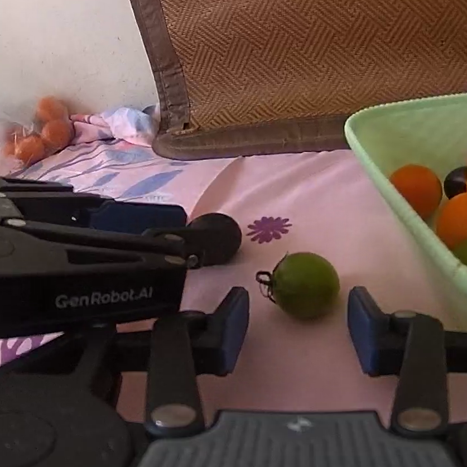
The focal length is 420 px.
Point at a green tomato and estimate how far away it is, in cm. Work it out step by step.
Pixel: (307, 293)
Opposite edges: (284, 256), (322, 317)
Apparent size = √((322 - 284)² + (317 - 256)²) = 72 px
Real size ≈ 3.0 cm
Distance = focal length · real size / apparent size = 420 · 3.0 / 72 = 17.5 cm
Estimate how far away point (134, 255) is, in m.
0.124
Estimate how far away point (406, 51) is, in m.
0.361
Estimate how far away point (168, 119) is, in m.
0.435
